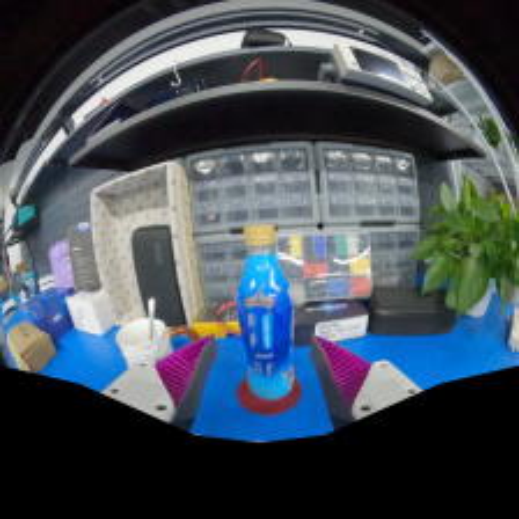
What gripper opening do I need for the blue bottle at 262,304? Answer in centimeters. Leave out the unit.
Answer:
5.2
